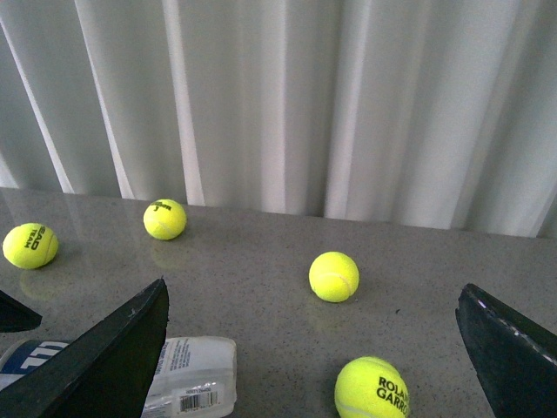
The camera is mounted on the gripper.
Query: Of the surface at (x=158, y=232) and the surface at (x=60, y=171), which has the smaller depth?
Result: surface at (x=158, y=232)
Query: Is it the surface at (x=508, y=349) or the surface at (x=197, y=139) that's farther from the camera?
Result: surface at (x=197, y=139)
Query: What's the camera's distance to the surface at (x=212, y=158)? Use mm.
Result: 651
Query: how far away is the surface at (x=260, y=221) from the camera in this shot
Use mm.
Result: 659
